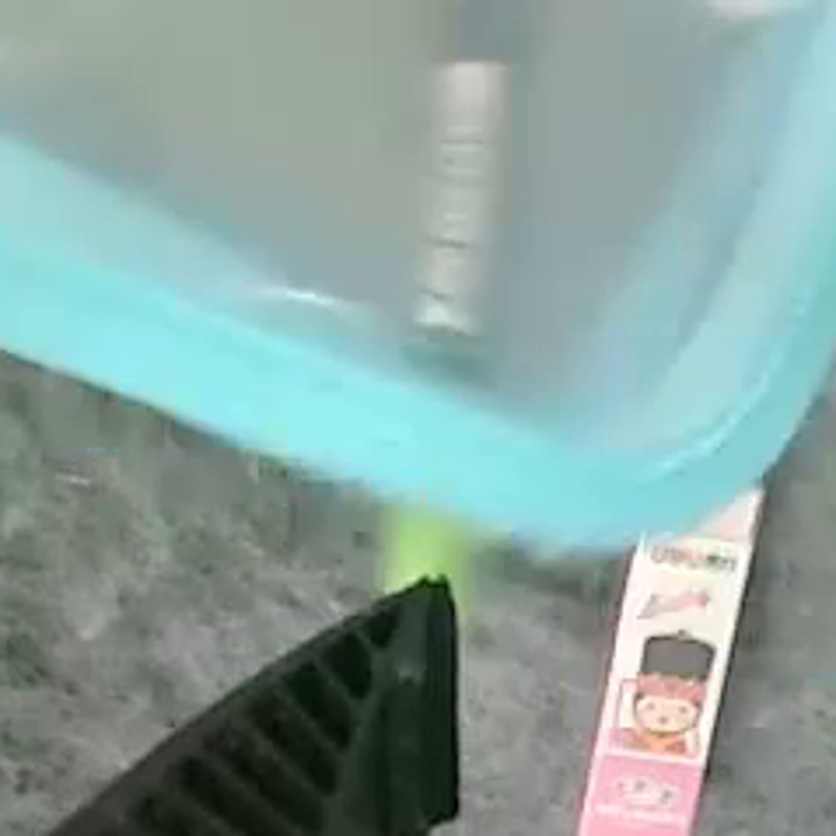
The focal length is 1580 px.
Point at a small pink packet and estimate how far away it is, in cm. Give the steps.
Location: (673, 634)
Endpoints: (609, 658), (721, 683)
Size in the image = √((721 − 609)² + (683 − 658)²) = 115 px
Real size ≈ 1.6 cm
Depth = focal length × real size / size in the image = 1580 × 1.6 / 115 = 22.0 cm
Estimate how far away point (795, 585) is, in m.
0.233
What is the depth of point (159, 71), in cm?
21.1
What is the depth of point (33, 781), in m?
0.246
